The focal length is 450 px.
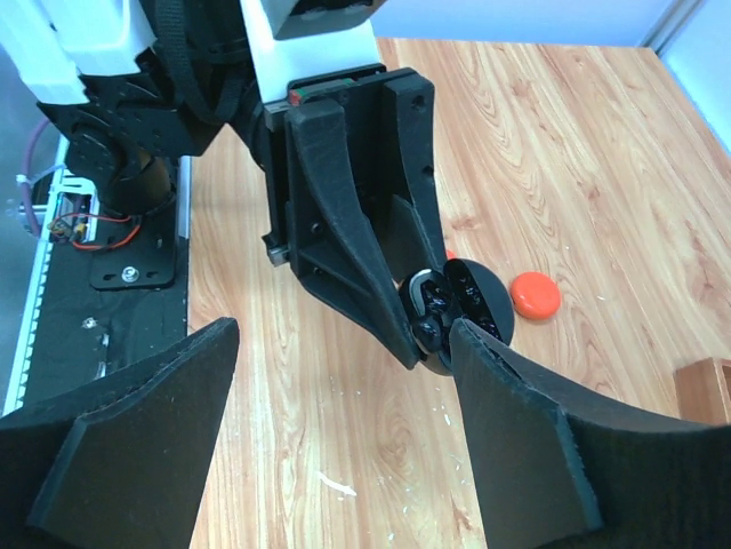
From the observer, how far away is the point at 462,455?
365 millimetres

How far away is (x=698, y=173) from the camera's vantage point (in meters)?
0.585

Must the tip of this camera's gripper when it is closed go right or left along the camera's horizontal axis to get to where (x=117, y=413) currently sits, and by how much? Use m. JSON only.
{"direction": "left", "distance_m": 0.036}

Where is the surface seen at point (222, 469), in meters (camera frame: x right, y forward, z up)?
(-0.106, 0.334, -0.150)

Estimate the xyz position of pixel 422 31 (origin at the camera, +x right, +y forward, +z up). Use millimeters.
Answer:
(88, 652, 354)

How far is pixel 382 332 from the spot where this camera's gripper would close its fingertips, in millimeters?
67

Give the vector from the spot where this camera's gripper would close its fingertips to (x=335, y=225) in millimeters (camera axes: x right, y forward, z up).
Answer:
(-5, 41, 39)

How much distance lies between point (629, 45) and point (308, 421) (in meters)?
0.792

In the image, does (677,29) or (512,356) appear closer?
(512,356)

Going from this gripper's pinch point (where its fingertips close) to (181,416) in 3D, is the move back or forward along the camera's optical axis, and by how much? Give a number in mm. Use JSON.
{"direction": "back", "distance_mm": 46}

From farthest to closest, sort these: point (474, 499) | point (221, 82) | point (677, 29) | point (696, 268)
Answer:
1. point (677, 29)
2. point (696, 268)
3. point (474, 499)
4. point (221, 82)

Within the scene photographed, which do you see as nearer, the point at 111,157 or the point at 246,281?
the point at 111,157

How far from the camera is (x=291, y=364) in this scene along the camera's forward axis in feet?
1.250

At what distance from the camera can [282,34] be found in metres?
0.170

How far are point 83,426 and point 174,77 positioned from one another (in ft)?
0.710

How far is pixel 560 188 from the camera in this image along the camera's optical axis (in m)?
0.532

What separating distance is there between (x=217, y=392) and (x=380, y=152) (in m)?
0.133

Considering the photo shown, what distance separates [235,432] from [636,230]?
487 millimetres

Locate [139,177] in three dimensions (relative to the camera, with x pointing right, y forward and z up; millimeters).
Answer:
(-184, 366, 78)

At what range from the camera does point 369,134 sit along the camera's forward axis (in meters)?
0.204

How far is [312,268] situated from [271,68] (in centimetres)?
9.8

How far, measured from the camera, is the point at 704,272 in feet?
1.644

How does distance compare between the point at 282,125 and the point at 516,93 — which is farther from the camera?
the point at 516,93

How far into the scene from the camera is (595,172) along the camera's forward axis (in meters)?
0.556

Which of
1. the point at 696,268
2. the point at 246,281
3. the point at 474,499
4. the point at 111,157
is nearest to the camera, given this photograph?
the point at 111,157

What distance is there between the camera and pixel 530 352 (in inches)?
16.51

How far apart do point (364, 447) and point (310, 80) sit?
281 millimetres
